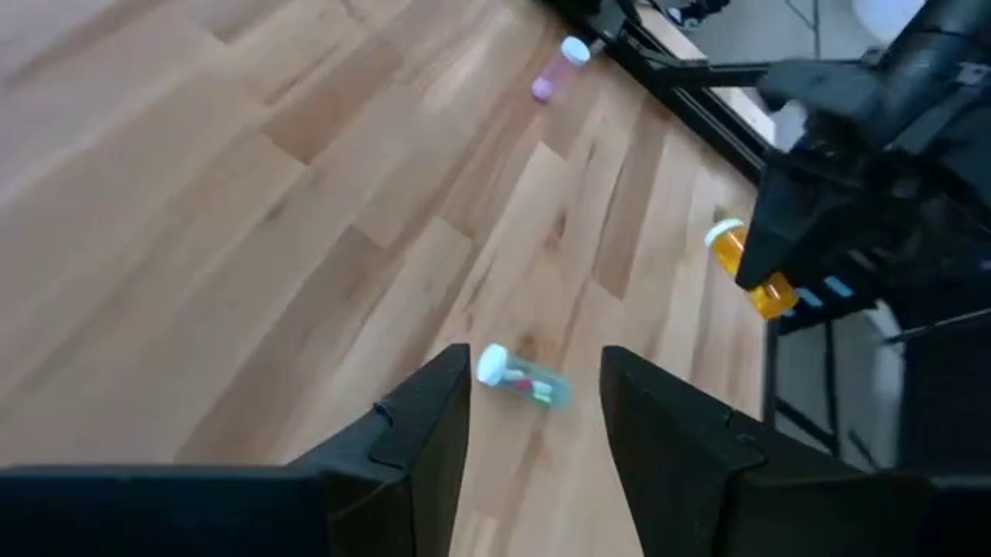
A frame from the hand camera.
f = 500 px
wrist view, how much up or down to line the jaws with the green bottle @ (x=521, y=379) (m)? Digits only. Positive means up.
-0.122
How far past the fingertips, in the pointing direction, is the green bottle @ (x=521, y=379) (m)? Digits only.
0.200
